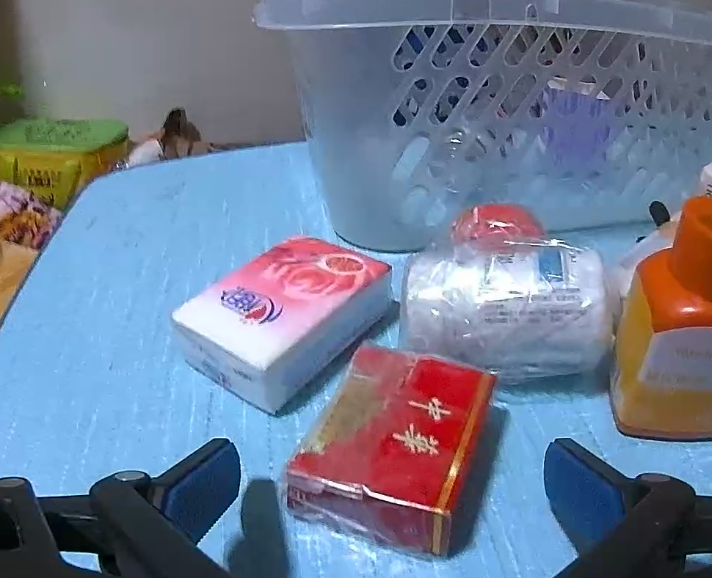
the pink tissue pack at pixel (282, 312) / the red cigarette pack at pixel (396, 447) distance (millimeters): 67
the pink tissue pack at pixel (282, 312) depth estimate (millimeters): 184
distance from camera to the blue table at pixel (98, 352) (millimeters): 215
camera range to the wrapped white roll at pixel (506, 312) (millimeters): 165
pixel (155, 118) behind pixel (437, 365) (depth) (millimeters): 821
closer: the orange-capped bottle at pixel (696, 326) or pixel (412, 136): orange-capped bottle at pixel (696, 326)
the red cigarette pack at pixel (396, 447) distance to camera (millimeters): 138
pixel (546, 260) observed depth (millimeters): 169
